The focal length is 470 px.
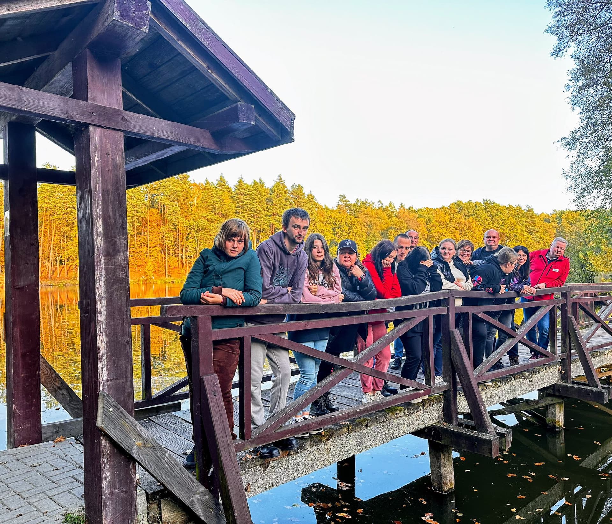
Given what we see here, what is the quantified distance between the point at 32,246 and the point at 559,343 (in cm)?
965

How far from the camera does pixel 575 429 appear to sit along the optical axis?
787 cm

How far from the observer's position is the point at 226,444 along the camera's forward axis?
2.92 metres

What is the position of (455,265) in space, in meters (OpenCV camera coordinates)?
(1.85, 0.05, 5.82)

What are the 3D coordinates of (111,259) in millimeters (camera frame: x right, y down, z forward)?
(-1195, -14, 2885)

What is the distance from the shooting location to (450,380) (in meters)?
5.03

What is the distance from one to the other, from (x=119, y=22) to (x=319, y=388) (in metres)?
2.80

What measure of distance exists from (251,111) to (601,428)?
7.96 meters

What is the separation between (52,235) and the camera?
51969 mm

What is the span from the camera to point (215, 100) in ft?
11.9

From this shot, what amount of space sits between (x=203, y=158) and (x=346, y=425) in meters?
2.84

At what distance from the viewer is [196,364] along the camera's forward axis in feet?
9.87

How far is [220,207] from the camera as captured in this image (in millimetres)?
63500

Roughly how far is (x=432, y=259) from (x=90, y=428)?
3.86m

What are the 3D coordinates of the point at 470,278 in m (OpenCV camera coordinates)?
(1.98, 0.20, 5.66)

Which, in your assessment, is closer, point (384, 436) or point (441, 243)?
point (384, 436)

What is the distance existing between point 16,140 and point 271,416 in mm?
3270

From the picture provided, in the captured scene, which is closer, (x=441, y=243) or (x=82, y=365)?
(x=82, y=365)

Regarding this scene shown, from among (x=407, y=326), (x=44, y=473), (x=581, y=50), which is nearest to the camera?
(x=44, y=473)

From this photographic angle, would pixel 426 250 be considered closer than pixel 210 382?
No

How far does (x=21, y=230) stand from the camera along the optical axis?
4156mm

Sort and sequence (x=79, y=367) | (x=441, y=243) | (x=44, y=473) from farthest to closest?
(x=79, y=367)
(x=441, y=243)
(x=44, y=473)

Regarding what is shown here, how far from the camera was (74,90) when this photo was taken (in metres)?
2.93
